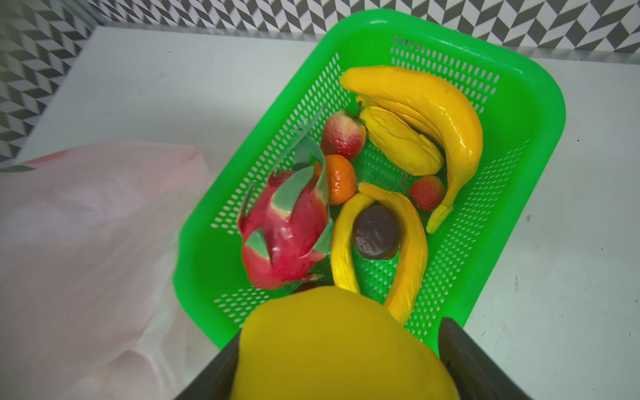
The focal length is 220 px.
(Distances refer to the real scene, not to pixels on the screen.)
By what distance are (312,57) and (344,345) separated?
0.931 ft

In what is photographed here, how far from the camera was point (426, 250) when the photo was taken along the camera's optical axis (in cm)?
24.8

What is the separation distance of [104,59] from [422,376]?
2.533 feet

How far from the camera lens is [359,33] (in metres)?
0.263

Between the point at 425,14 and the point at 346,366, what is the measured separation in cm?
42.9

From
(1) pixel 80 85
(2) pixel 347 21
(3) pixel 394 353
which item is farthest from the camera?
(1) pixel 80 85

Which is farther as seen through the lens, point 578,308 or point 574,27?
point 574,27

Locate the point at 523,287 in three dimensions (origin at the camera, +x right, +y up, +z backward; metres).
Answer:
(0.215, -0.087, -0.257)

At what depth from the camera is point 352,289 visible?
25.9 centimetres

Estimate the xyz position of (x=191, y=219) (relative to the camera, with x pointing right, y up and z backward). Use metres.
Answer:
(-0.151, -0.013, -0.231)

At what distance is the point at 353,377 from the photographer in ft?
0.220

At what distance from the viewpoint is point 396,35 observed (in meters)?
0.259

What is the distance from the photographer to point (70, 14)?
0.494m

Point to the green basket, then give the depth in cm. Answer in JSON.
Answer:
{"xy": [540, 103], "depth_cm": 20.8}

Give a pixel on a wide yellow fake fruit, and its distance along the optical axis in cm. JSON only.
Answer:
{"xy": [339, 353], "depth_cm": 7.2}

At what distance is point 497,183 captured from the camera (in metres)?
0.226

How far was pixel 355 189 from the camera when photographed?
0.292 meters

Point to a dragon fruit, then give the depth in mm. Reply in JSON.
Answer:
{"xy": [287, 235], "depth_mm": 217}

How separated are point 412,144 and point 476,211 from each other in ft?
0.322

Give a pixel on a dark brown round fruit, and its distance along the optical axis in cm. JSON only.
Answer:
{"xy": [376, 232], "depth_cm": 24.3}

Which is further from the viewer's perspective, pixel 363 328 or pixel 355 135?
pixel 355 135
